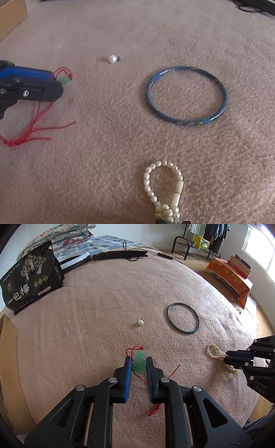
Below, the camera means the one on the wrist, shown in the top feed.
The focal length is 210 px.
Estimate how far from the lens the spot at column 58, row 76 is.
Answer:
Approximately 8.5 in
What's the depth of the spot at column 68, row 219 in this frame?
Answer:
Approximately 4.8 in
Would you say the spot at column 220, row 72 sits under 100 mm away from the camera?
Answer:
No
